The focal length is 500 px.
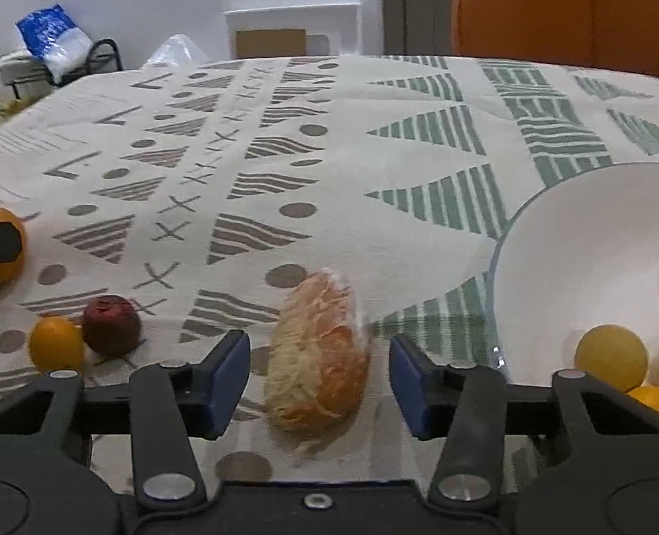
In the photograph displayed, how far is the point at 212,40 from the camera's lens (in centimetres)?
163.0

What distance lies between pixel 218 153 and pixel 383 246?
13.9 cm

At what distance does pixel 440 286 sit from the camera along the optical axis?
0.210 m

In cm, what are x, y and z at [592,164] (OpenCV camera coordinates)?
(16.4, -6.1, 27.9)

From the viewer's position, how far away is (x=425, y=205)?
0.256m

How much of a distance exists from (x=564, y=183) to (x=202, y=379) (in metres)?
0.173

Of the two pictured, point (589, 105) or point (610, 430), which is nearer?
point (610, 430)

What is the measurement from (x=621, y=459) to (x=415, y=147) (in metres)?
0.264

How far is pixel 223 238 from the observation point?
0.243 metres

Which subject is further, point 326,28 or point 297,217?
point 326,28

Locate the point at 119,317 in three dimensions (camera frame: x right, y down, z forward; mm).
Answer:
(-84, 21, 189)

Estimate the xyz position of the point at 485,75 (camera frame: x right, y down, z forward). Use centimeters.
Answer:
(13.8, -16.5, 40.2)

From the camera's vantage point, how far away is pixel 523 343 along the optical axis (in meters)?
0.147

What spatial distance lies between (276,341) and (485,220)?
123 millimetres

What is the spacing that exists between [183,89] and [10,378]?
0.318 m

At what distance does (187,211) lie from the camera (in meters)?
0.257

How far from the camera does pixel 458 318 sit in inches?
7.67

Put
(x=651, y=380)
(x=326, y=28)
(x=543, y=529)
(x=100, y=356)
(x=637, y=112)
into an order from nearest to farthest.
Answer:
1. (x=543, y=529)
2. (x=651, y=380)
3. (x=100, y=356)
4. (x=637, y=112)
5. (x=326, y=28)

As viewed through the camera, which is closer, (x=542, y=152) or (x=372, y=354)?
(x=372, y=354)

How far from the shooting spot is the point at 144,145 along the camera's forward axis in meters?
0.339

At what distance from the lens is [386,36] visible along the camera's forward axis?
1.535 meters

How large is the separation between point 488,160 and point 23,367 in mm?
271

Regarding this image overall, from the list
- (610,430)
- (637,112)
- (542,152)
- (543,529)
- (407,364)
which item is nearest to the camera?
(543,529)
